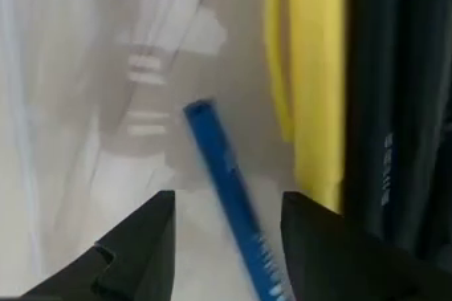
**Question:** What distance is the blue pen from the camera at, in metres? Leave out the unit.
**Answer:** 0.114

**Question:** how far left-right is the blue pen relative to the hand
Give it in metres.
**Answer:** 0.008 left

